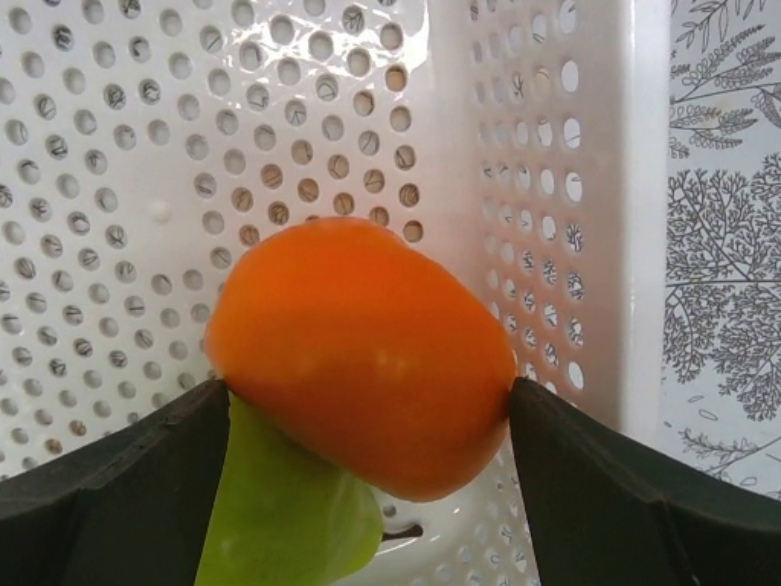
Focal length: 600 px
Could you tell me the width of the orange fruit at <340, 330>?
53 mm.

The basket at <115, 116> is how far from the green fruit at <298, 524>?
132 mm.

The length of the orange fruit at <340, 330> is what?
78 mm.

